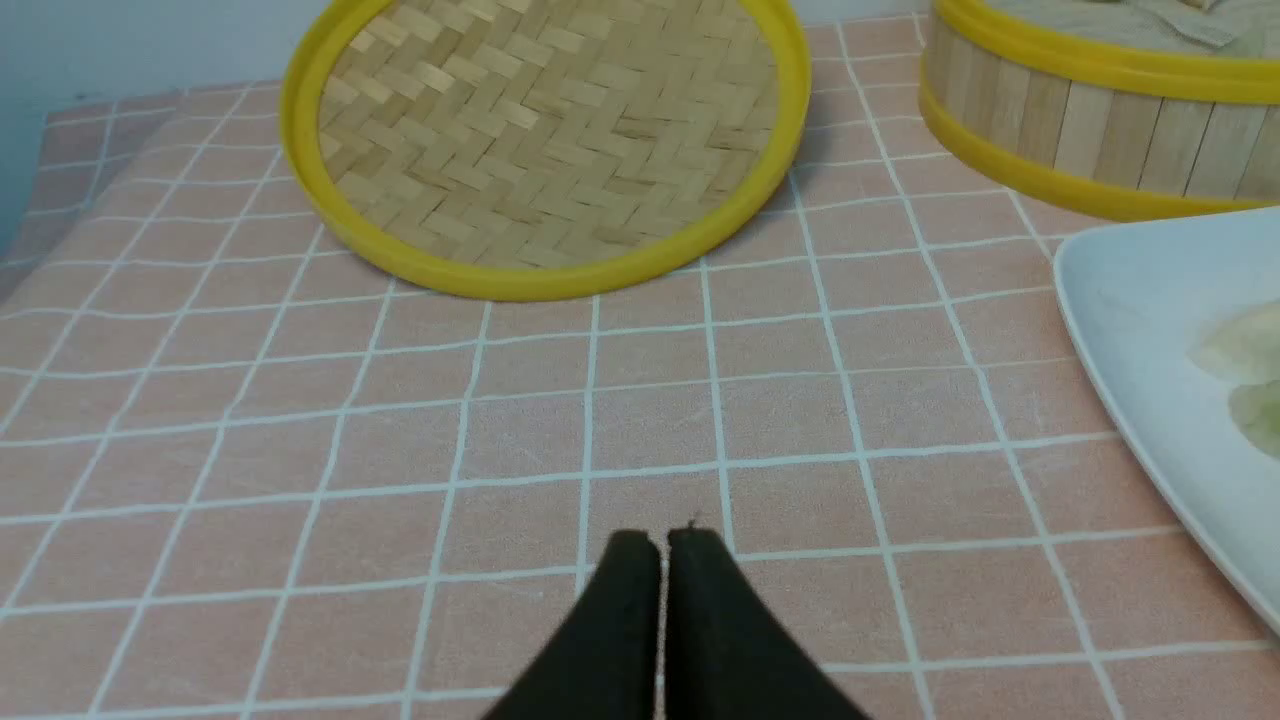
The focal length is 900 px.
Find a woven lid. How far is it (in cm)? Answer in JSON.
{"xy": [548, 126], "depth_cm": 46.7}
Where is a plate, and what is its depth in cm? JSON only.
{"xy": [1153, 278], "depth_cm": 34.4}
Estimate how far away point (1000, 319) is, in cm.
35.4
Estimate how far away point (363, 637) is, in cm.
27.5
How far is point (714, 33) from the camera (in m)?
0.480
